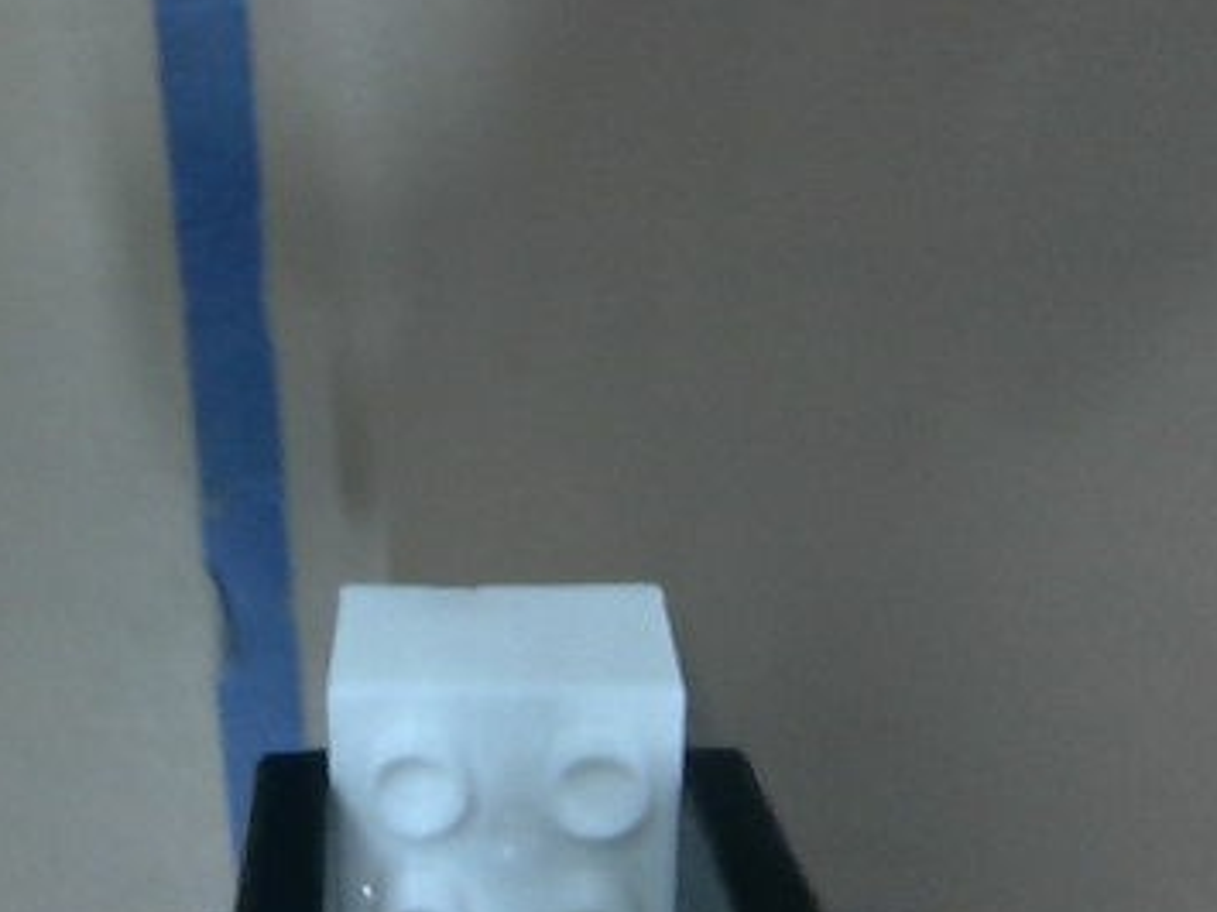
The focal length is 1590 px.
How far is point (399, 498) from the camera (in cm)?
18.4
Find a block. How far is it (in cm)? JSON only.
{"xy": [509, 721], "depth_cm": 14.6}
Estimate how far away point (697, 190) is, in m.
0.168
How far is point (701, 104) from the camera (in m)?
0.165
